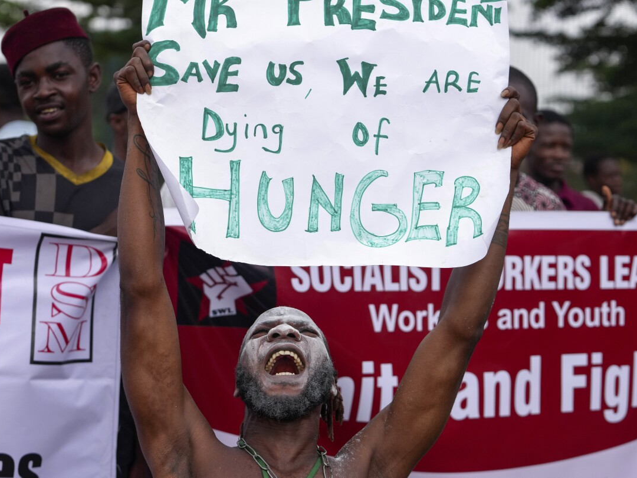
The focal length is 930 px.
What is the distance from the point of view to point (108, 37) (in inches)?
754

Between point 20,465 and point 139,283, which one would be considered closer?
point 139,283

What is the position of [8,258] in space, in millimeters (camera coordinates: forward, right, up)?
(3476, -1172, -75)

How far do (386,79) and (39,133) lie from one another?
5.23 ft

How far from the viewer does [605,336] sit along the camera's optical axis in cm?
401

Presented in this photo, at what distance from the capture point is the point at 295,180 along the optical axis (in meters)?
2.88

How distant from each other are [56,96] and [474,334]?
76.3 inches

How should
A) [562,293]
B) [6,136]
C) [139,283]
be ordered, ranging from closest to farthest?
1. [139,283]
2. [562,293]
3. [6,136]

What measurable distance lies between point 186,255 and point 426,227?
1186 millimetres

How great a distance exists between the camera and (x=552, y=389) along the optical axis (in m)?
3.93

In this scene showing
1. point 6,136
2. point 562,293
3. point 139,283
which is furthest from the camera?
point 6,136

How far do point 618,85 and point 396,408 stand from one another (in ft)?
23.4

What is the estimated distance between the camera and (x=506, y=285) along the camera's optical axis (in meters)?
3.95

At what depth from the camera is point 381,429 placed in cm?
306

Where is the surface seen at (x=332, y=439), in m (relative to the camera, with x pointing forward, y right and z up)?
(3.24, 0.05, -0.70)

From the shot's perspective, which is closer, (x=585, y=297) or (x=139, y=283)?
(x=139, y=283)

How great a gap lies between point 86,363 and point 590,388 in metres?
2.09

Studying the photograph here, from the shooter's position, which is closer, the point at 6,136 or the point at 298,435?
the point at 298,435

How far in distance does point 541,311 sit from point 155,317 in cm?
185

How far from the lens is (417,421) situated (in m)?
3.00

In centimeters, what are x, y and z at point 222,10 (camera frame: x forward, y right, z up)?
(290, -30, 72)

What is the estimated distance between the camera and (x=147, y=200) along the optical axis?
2821 mm

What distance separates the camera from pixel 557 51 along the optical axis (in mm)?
8625
